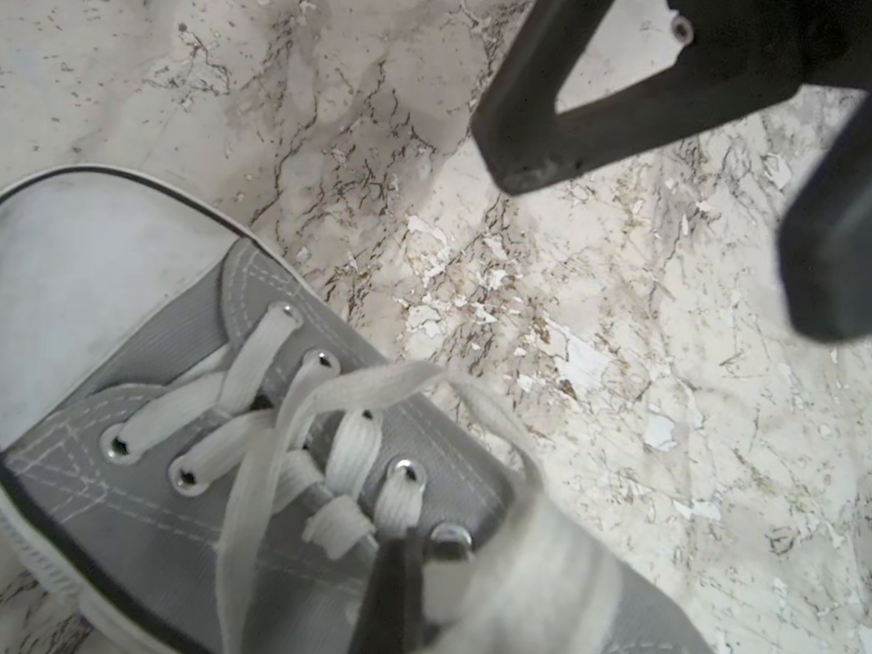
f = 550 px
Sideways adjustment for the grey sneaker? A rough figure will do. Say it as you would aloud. Left two inches.
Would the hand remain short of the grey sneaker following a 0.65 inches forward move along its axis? Yes.
